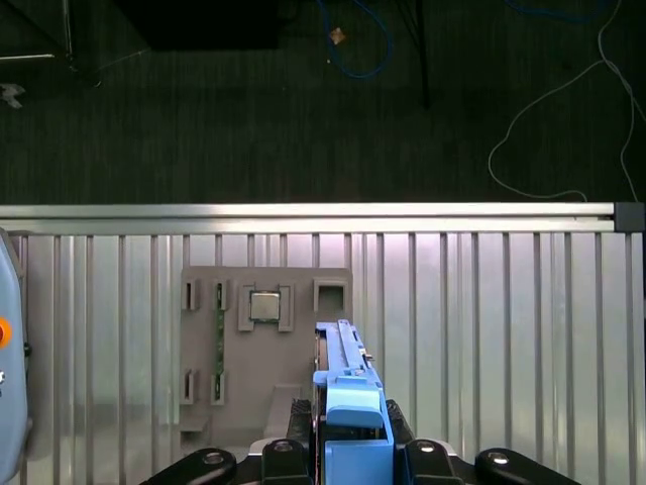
1. What's the distance from my viewpoint to pixel x=555, y=133 (cm)?
134.2 centimetres or so.
2. Can you tell if the slatted table near x=505, y=334 is more than 70 centimetres away from the camera? (yes/no)
No
3. For the disk near x=343, y=379 and the grey fixture block near x=253, y=334, which is farther from the camera?
It's the grey fixture block.
4. I'd like to know the distance between the grey fixture block near x=253, y=334 and pixel x=486, y=27. Report lengths in cm.
They're about 136.8 centimetres apart.
